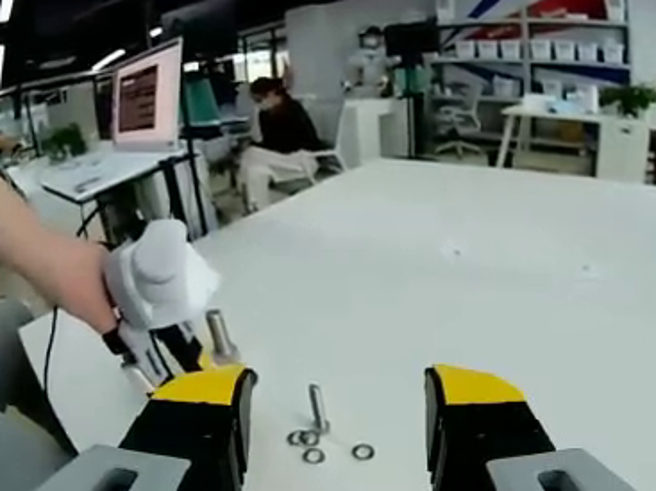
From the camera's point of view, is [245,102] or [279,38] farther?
[279,38]

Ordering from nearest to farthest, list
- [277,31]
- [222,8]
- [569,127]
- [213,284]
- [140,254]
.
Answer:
[140,254] < [213,284] < [222,8] < [569,127] < [277,31]

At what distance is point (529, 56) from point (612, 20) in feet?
4.636

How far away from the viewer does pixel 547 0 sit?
12.647ft

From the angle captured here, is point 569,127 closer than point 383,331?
No

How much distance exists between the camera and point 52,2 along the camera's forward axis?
0.610m

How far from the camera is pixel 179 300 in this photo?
25.3cm

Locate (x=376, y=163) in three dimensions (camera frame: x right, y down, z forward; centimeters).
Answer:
(16.5, -27.7, 125.0)

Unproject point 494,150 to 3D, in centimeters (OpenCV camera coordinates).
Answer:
(211.5, -115.8, 434.9)

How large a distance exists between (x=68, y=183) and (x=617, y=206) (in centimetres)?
125.6

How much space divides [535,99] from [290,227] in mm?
3018

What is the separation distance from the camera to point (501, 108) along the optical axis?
4.667 metres

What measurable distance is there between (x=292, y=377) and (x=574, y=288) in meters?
0.405

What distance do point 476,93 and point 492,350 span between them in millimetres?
5493

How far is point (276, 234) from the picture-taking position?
2.498 feet

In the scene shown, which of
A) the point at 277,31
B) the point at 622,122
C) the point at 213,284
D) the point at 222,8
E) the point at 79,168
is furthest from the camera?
the point at 277,31

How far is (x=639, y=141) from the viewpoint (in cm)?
201.1

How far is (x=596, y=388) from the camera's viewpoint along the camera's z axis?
29.7 cm

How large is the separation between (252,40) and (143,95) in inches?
258.30

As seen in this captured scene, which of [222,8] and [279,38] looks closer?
[222,8]

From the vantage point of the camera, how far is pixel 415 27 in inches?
147.29

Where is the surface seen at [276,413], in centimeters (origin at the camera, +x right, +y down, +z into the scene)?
(-5.0, 16.7, 34.5)

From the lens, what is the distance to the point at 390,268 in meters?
0.591
